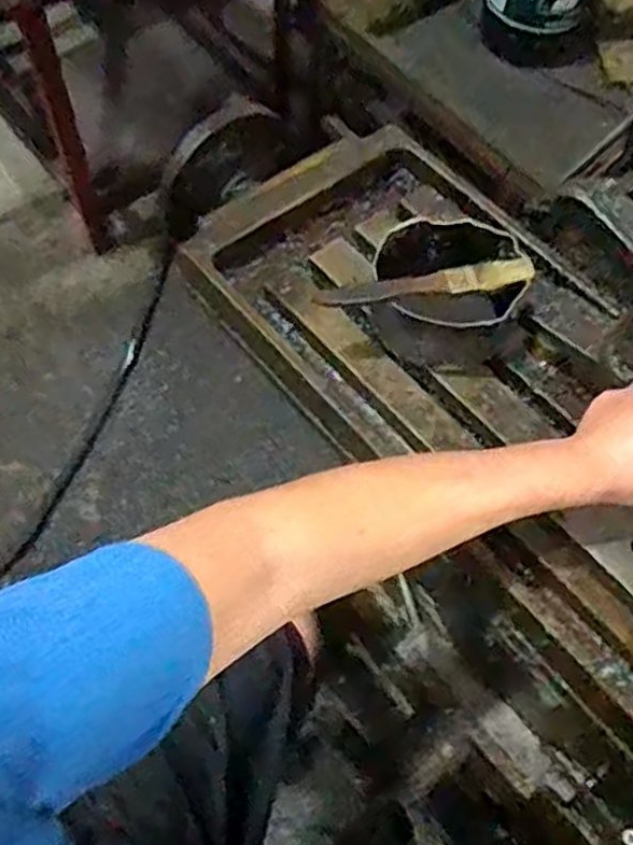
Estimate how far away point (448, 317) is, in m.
0.53
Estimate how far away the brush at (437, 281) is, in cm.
52.1
